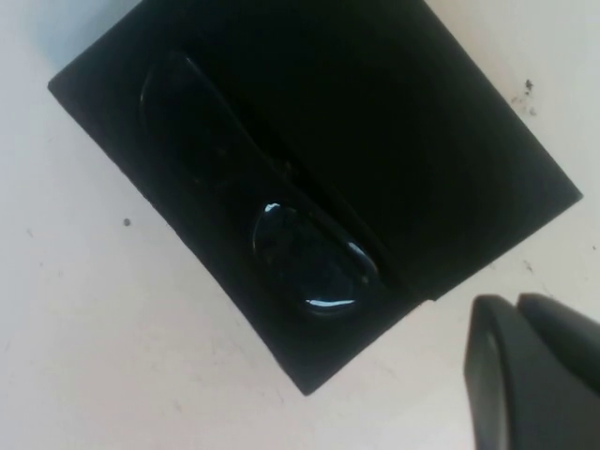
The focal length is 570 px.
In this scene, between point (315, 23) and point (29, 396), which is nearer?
point (315, 23)

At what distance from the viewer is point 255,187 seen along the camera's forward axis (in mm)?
239

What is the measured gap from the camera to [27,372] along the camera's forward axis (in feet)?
0.932

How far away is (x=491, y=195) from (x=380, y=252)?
1.95 inches

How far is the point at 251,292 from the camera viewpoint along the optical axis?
0.793ft

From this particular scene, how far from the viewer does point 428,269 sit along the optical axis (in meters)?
0.233

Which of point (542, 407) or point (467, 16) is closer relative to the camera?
point (542, 407)

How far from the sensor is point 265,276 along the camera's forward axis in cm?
24.1

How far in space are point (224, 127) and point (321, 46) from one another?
0.052 metres

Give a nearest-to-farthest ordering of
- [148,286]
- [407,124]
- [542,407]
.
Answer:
[542,407] → [407,124] → [148,286]

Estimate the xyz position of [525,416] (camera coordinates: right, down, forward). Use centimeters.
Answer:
(2.9, 2.3, 7.4)

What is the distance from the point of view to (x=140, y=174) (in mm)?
243

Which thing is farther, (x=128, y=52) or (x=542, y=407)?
(x=128, y=52)

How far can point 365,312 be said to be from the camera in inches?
9.37

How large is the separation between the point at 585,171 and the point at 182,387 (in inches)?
8.68

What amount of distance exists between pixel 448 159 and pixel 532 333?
5.57 inches

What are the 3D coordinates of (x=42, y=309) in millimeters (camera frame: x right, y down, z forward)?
(-126, 36, 283)

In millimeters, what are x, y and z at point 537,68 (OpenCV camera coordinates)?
(114, -80, 274)

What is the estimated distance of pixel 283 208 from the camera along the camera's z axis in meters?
0.239

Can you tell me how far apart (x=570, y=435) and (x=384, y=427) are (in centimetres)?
22.0

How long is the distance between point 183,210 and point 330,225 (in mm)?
63

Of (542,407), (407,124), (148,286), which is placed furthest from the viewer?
(148,286)

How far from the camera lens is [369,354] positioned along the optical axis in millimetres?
275
